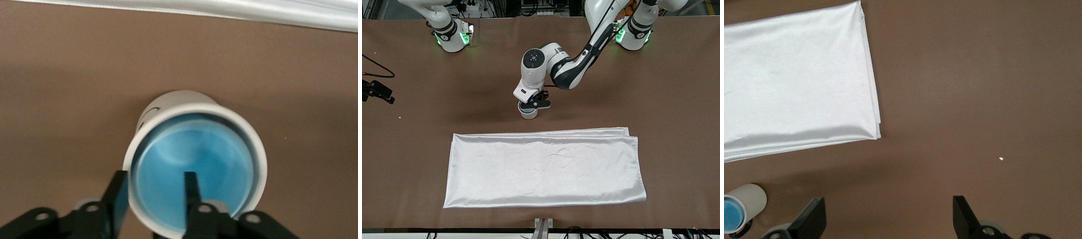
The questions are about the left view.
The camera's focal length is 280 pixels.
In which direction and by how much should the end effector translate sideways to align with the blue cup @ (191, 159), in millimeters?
From here, 23 millimeters to the right.
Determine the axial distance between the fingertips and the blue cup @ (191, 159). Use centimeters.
That'd be 3.1 centimeters.
